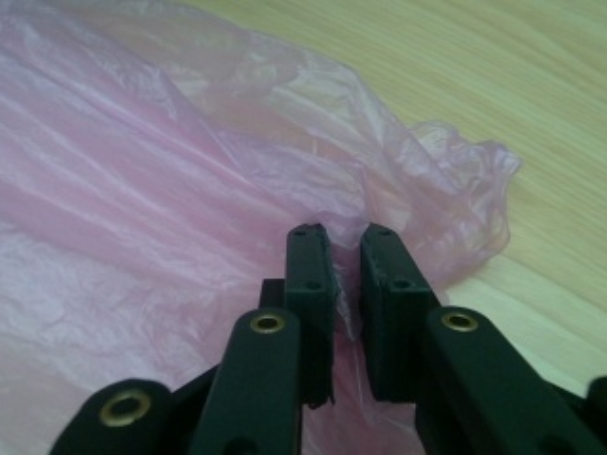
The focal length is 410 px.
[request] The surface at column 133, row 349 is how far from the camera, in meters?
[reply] 0.091 meters
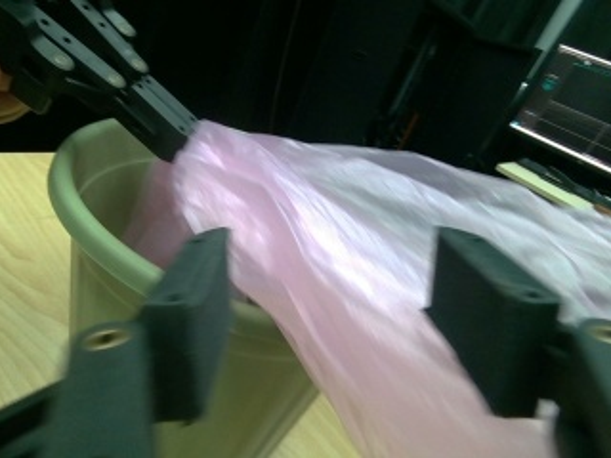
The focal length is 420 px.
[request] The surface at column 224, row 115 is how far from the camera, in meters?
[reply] 1.577 meters
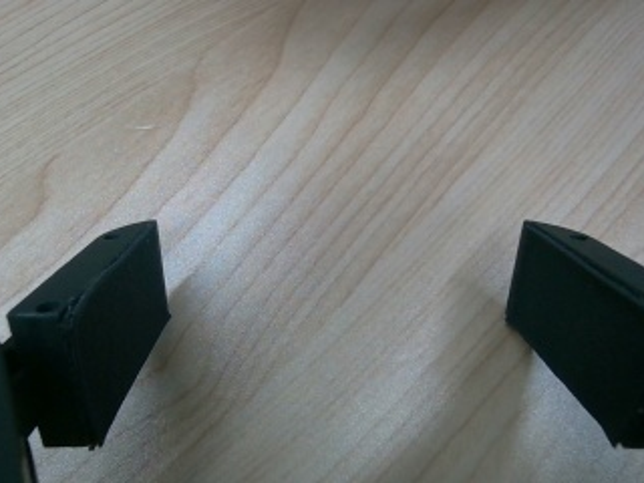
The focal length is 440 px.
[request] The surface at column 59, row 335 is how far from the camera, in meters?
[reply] 0.059 meters
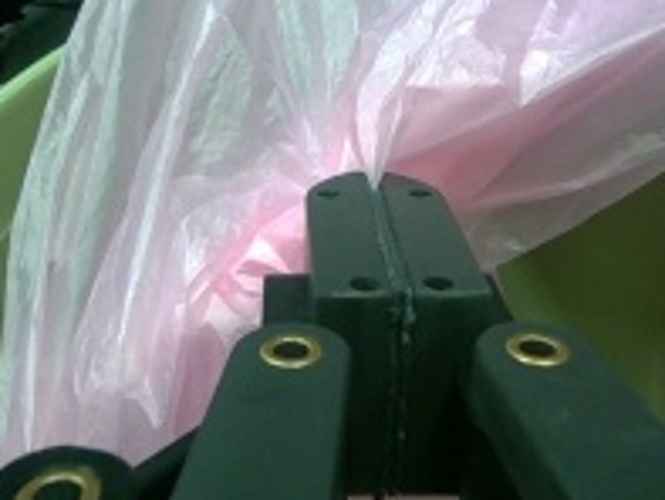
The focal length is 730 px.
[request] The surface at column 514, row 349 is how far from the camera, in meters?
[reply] 0.074 meters
